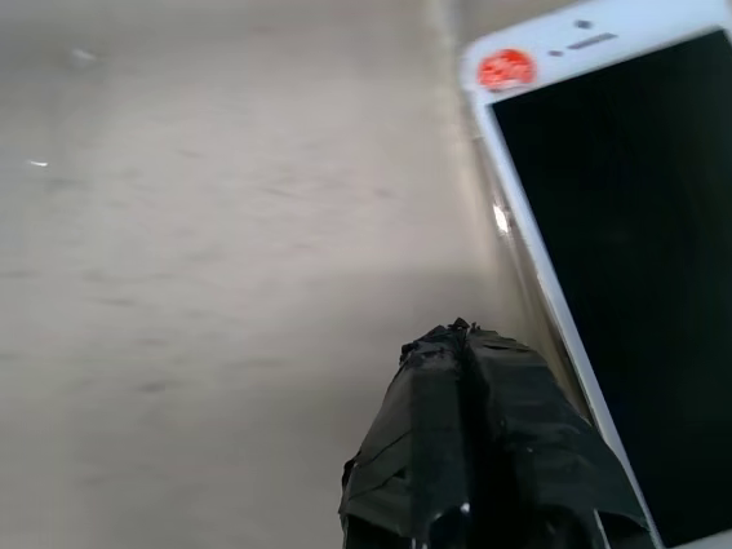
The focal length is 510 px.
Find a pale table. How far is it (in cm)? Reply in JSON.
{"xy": [195, 258], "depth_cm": 10.8}
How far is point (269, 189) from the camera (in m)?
0.111
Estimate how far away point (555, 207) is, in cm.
10.3
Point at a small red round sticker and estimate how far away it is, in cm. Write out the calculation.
Pixel: (506, 67)
Edges: (477, 77), (533, 60)
Apparent span = sqrt((533 - 477)^2 + (77 - 60)^2) = 59 px
True span ≈ 1.3 cm
Distance = focal length * true span / apparent span = 510 * 1.3 / 59 = 11.2 cm
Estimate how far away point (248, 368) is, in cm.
10.0
